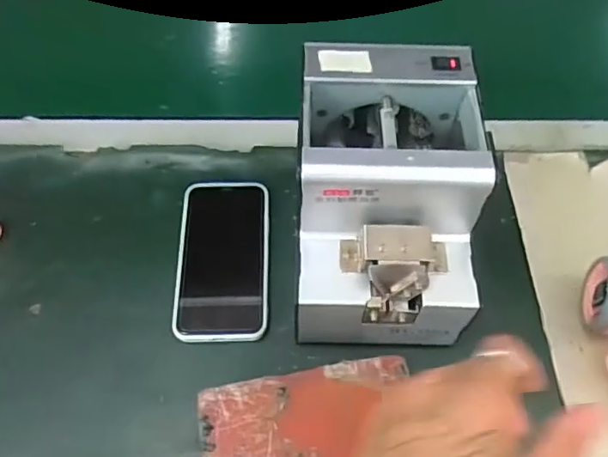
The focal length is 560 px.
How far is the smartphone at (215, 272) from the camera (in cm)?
47.0
